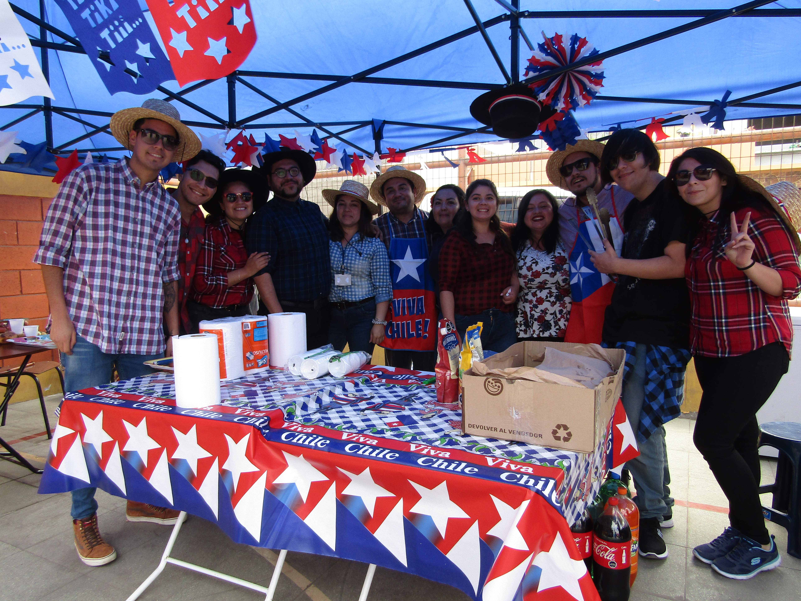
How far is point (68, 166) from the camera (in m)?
3.010
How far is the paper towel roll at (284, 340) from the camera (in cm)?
211.1
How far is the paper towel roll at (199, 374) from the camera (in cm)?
154.2
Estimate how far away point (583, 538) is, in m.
1.474
